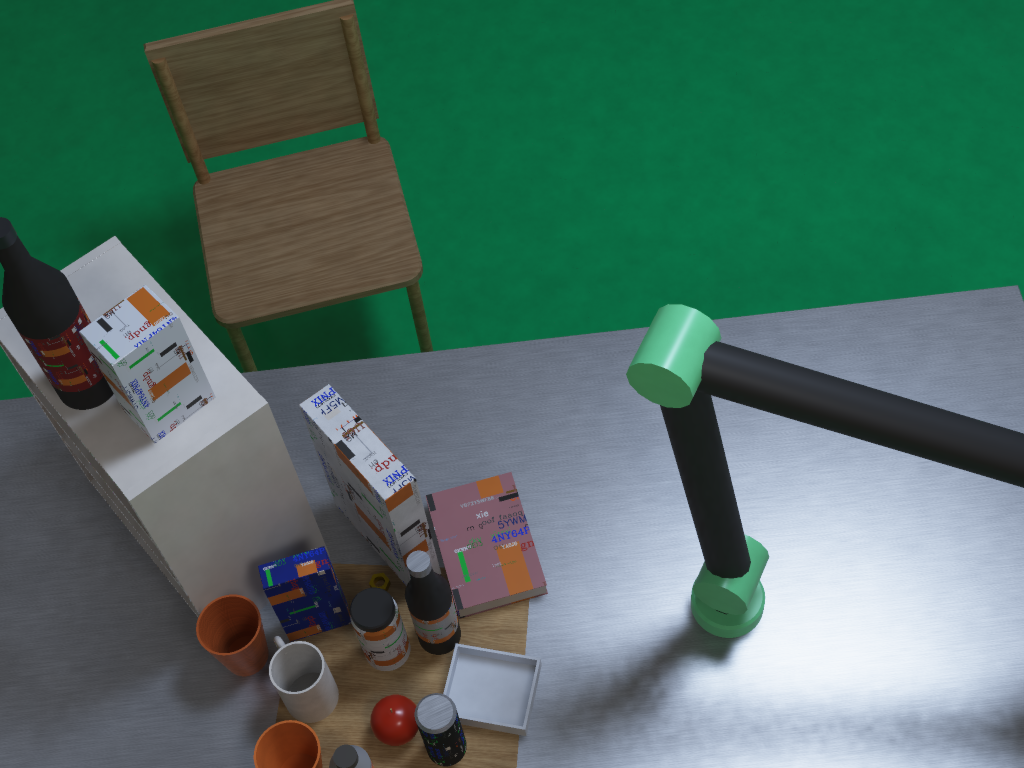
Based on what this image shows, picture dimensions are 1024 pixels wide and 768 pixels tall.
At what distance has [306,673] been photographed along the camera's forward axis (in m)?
1.981

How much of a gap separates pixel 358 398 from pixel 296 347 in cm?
125.0

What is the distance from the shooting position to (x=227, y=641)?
200.4 cm

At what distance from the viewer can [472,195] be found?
3.661m

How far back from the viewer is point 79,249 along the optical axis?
3661 millimetres

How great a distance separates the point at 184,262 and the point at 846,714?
7.390 feet

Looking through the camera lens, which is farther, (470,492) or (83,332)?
(470,492)

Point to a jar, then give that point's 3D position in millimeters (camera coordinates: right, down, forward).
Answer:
[380, 629], at (-170, 318, 1866)

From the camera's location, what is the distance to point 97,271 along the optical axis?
1.867 meters

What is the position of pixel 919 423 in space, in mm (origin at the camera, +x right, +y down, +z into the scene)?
(441, 43, 1558)

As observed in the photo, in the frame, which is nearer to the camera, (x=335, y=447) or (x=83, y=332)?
(x=83, y=332)

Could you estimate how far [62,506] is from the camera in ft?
7.096

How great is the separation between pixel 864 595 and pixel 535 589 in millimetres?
454

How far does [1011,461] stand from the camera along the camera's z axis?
1.572 metres

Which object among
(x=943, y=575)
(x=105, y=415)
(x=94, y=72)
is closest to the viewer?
(x=105, y=415)

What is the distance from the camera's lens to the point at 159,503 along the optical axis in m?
1.718

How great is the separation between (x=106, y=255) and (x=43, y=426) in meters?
0.477

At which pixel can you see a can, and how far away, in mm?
(440, 729), 1790 mm

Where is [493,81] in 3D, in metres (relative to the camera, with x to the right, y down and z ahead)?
(-0.050, -0.813, 3.875)
